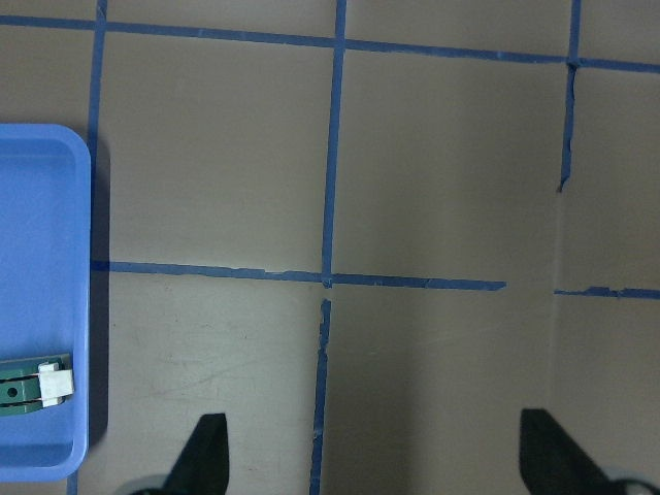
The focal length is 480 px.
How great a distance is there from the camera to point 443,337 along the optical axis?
1.616 feet

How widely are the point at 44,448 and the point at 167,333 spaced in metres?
0.163

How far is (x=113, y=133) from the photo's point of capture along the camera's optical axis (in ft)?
1.565

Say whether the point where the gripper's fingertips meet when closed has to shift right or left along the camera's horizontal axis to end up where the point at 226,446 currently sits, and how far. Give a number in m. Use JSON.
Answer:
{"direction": "left", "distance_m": 0.045}

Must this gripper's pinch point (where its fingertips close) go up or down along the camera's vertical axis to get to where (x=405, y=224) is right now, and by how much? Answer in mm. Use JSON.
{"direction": "up", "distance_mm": 81}

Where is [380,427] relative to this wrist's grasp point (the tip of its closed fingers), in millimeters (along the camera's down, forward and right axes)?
(127, 329, 35)

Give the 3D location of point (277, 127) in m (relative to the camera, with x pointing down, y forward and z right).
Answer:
(-0.121, 0.485, -0.057)

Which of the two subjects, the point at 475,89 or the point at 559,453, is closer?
the point at 559,453

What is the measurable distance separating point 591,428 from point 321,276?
1.072ft

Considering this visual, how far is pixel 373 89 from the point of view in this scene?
48.9 centimetres

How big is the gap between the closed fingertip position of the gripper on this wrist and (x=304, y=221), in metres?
0.339

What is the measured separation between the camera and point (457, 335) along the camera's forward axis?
0.493 meters

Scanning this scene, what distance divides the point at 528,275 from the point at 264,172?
11.54 inches

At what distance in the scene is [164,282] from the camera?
47.9 centimetres

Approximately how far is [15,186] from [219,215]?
0.201 meters

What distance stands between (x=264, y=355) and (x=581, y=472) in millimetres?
399

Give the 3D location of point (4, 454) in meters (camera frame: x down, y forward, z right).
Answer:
(0.203, 0.463, -0.323)

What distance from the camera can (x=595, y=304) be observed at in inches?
19.70

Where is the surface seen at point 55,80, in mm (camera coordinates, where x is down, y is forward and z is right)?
(-165, 474, -279)

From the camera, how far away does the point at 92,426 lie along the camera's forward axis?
0.476 m

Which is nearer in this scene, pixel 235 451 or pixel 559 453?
pixel 559 453

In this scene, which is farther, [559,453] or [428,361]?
[428,361]

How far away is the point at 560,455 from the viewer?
4.66 inches

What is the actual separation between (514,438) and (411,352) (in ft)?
0.464

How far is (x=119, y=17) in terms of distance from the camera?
477 mm
